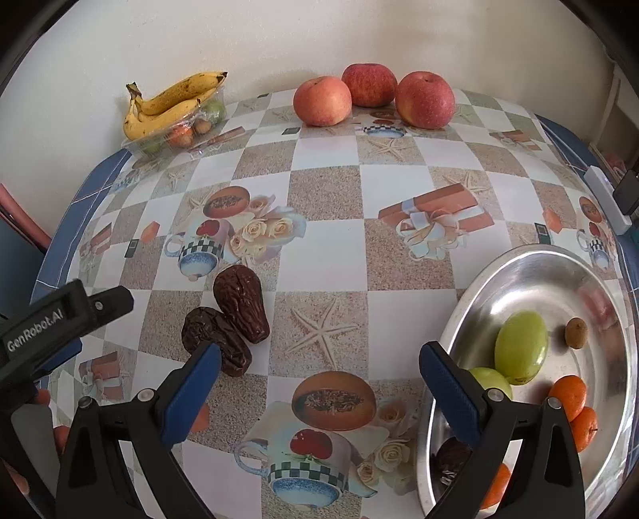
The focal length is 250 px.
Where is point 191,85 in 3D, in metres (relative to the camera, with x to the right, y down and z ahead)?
(-0.180, -0.268, 0.235)

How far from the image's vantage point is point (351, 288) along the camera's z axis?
16.6cm

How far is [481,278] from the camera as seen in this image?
0.400ft

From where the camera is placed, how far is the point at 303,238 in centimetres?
18.8

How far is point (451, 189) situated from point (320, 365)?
17.8cm

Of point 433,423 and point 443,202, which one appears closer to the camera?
point 433,423

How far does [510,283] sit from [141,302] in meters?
0.307

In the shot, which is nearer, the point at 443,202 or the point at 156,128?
the point at 443,202

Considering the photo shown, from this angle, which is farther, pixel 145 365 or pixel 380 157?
pixel 380 157

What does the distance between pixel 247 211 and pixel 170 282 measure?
0.315 ft

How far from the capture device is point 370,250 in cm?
17.5

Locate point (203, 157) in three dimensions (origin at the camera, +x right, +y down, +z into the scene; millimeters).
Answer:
(-148, -150, 265)

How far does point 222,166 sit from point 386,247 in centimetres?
20.3

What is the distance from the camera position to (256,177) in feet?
0.738

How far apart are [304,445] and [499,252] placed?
0.199 metres

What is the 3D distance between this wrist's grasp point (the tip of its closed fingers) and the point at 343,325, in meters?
0.031

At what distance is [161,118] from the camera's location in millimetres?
252

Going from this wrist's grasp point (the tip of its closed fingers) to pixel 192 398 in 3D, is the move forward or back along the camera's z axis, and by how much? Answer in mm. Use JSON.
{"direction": "back", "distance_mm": 55}

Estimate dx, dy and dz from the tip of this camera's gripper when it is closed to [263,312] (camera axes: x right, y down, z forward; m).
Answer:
(-0.036, -0.012, 0.024)

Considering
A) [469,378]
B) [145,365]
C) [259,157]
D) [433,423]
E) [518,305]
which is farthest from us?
[259,157]

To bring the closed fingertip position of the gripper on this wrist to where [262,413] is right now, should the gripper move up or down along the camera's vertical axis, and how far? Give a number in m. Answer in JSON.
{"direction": "down", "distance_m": 0.053}

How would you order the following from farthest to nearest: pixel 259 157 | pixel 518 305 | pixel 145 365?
pixel 259 157 → pixel 145 365 → pixel 518 305

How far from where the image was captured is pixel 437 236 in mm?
170

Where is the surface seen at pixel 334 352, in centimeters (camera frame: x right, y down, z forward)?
(1.0, 4.9, 14.9)

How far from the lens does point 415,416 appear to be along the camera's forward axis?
0.404 ft

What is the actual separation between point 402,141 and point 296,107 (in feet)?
0.421

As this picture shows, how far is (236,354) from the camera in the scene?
13.5 cm
